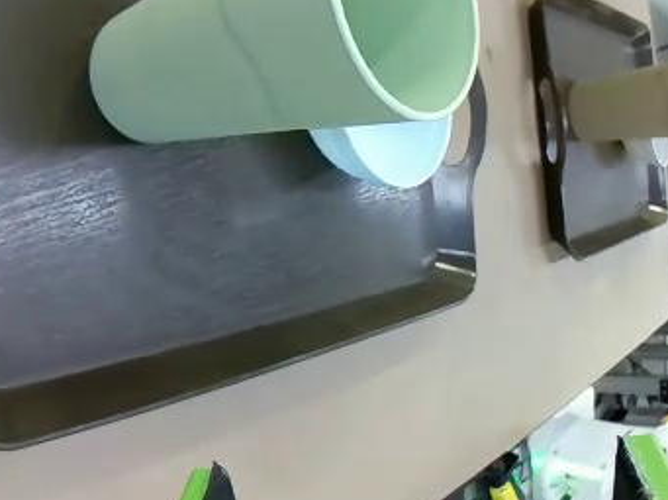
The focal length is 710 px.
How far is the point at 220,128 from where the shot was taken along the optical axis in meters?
0.284

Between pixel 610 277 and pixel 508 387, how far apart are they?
0.958ft

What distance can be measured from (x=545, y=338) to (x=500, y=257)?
124mm

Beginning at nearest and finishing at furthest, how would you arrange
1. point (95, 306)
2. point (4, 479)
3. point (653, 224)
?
point (4, 479) → point (95, 306) → point (653, 224)

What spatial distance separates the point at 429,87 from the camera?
0.257 metres

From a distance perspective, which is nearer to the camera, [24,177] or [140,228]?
[24,177]

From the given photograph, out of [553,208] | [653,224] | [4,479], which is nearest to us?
[4,479]

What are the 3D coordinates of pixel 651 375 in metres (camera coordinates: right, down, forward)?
(1.084, 0.444, 2.269)

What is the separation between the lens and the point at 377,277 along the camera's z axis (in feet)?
1.533

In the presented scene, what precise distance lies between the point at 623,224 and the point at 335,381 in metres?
0.555

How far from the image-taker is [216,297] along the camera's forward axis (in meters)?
0.368

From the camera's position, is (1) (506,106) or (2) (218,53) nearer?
(2) (218,53)

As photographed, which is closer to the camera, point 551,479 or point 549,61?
point 549,61

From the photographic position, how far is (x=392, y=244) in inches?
19.02

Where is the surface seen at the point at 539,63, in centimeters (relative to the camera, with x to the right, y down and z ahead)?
(20.2, -18.3, 66.8)

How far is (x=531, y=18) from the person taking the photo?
659 mm

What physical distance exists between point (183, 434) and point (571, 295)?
0.503 metres

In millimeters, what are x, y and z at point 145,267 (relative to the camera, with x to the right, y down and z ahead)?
(-90, 9, 335)

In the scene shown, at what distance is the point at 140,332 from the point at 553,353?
48.3 cm

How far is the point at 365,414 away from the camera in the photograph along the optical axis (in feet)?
1.526

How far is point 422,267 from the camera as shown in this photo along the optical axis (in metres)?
0.507

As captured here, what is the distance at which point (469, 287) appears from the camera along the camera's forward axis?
0.518m

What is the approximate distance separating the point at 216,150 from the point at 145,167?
46 millimetres
